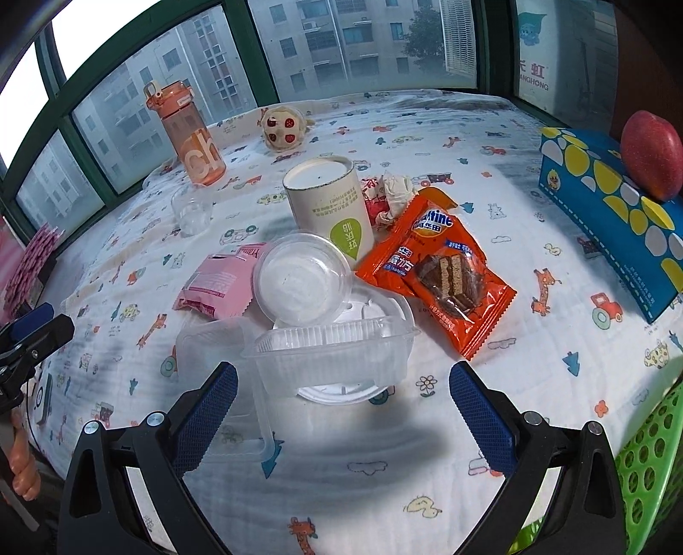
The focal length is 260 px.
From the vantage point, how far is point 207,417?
80 mm

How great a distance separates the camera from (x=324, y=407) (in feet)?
0.512

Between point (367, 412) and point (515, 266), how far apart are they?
16.8cm

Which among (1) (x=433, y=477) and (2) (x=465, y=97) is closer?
(1) (x=433, y=477)

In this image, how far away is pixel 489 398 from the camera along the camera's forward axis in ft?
0.252

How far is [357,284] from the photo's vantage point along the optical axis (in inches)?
7.59

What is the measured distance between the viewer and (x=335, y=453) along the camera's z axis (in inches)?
5.33

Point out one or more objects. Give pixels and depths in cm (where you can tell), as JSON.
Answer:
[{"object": "blue tissue box", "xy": [610, 213]}, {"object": "upturned paper cup", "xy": [327, 207], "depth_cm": 16.9}, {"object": "pink wrapper", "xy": [215, 284], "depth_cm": 19.0}, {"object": "clear cup", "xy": [192, 211]}, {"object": "orange snack wrapper", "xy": [439, 269], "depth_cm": 16.3}, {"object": "green basket", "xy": [649, 469]}]

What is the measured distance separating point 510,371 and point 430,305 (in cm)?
7.1

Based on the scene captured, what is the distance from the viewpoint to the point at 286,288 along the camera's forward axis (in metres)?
0.173

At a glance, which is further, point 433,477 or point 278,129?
point 278,129

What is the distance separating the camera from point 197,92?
0.452m

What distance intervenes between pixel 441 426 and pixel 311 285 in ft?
0.398

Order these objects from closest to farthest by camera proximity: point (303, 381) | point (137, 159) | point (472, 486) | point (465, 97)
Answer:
point (472, 486) < point (303, 381) < point (465, 97) < point (137, 159)

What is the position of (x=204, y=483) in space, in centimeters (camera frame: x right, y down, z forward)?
(-9.6, 13.6, 13.0)

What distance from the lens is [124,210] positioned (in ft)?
1.713

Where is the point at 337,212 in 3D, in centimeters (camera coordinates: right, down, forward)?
(-0.3, -5.3, 17.3)

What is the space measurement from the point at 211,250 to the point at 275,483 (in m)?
0.258
